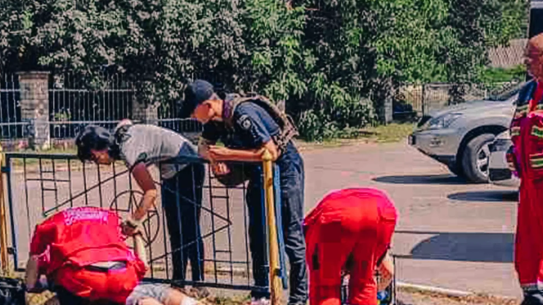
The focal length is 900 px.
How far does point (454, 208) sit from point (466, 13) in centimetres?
1985

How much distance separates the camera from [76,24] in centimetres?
1880

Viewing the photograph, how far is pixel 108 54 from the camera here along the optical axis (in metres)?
19.6

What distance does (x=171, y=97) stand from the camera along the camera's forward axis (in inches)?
827

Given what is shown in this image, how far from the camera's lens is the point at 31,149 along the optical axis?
19.0 metres

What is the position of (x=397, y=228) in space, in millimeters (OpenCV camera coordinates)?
(1390, 846, 9972)

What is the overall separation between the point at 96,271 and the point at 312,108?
714 inches

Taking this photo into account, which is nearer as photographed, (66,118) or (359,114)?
(66,118)

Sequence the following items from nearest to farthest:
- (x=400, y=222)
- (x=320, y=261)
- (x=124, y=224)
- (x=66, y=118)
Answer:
(x=320, y=261) < (x=124, y=224) < (x=400, y=222) < (x=66, y=118)

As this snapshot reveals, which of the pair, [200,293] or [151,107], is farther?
[151,107]

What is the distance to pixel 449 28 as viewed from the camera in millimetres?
28030

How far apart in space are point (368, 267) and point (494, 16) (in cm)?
2704

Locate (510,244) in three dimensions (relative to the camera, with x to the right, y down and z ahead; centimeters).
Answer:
(238, 92, 908)

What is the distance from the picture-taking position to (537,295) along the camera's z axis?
19.9ft

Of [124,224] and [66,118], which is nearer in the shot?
[124,224]

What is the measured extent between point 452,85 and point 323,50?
28.6 ft

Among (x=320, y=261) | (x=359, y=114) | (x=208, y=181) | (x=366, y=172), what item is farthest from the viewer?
(x=359, y=114)

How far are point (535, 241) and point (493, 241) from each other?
3.29 m

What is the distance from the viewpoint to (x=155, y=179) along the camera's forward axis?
6.32 metres

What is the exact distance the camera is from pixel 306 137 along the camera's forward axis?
22966 millimetres

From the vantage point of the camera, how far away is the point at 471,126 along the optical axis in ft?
43.7

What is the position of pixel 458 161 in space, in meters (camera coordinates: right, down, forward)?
(2.79, 0.13, 13.62)

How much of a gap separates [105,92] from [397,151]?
674cm
